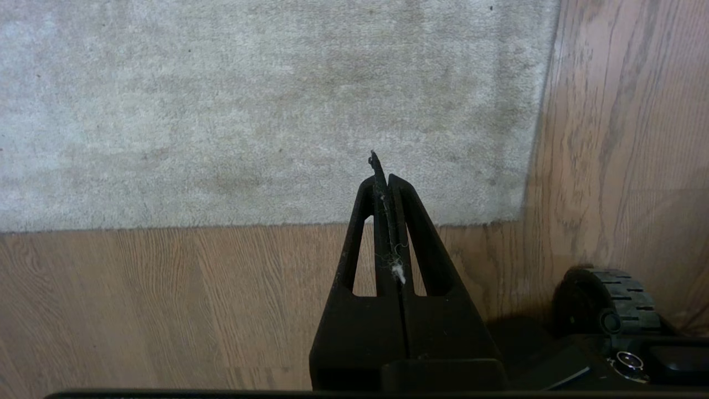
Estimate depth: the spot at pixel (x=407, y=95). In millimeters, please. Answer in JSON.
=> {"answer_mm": 454}
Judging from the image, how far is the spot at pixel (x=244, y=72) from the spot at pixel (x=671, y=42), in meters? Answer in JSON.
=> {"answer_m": 0.523}
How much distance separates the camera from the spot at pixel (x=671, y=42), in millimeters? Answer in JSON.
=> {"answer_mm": 430}
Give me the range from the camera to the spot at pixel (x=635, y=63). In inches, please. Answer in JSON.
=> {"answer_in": 17.3}
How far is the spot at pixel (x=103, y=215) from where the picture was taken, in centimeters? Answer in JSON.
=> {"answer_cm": 53.6}
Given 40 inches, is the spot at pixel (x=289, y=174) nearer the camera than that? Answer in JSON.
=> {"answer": true}
